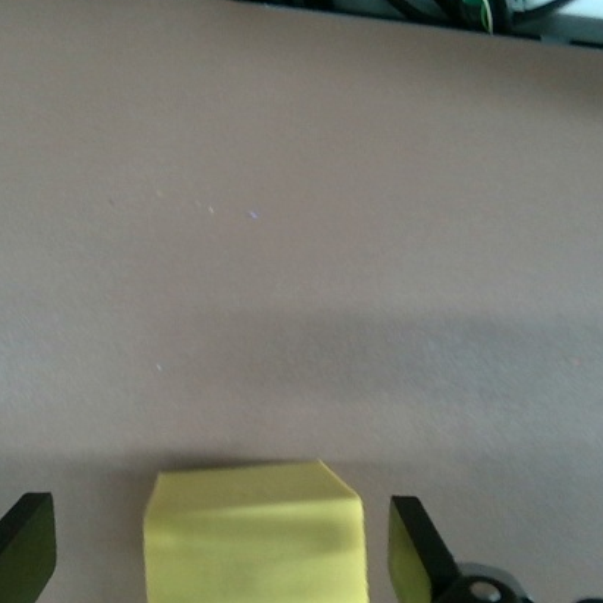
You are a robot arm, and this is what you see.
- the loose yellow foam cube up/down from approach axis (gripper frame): 0.6 centimetres down
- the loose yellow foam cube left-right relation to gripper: Right
